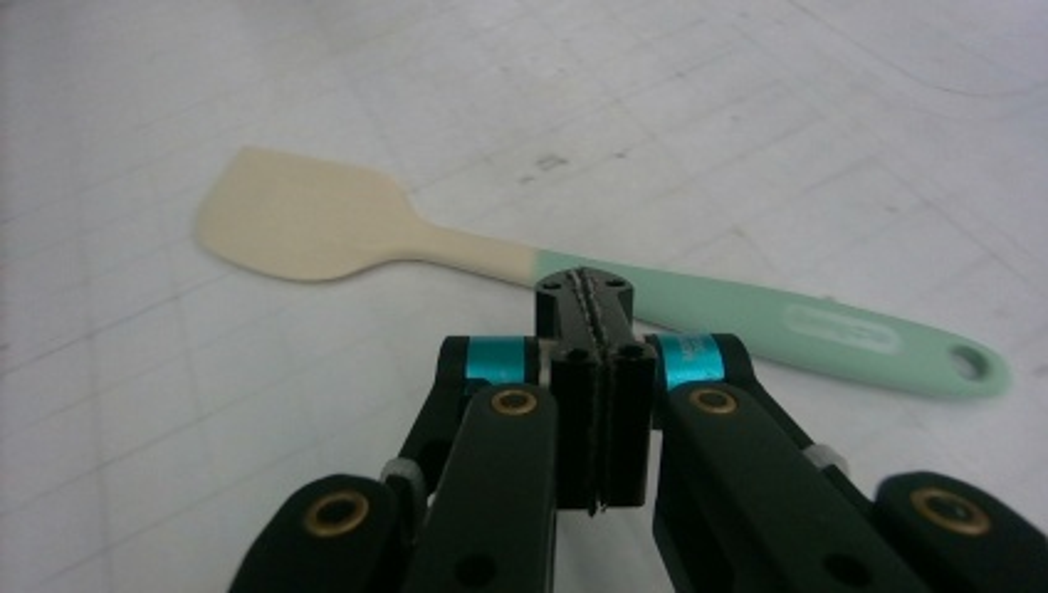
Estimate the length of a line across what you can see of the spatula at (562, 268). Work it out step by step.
Actual size ≈ 20.9 cm
Opposite edges: (206, 201), (993, 350)
Size in pixels = √((993 - 206)² + (350 - 201)²) = 801 px
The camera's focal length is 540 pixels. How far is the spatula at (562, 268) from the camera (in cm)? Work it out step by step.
Distance from the camera = focal length × actual size / size in pixels = 540 × 20.9 / 801 = 14.1 cm
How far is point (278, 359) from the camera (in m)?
0.13
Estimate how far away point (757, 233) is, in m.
0.14
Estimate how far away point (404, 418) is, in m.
0.12
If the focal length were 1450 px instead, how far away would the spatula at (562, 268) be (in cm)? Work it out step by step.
Distance from the camera = focal length × actual size / size in pixels = 1450 × 20.9 / 801 = 37.8 cm
